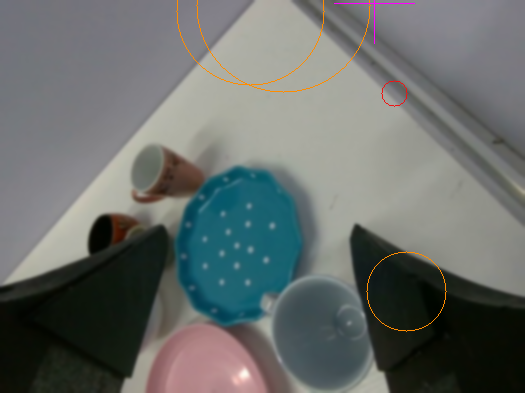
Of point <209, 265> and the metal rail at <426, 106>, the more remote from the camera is point <209, 265>.
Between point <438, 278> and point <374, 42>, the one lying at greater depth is point <374, 42>.
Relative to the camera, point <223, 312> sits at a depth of 15.4 inches.
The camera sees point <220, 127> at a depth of 19.4 inches.
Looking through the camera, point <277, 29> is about 18.8 inches away.
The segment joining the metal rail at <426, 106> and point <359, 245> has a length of 10.8 inches.
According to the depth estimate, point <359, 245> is 5.4 inches from the camera.
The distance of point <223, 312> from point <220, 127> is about 10.5 inches.
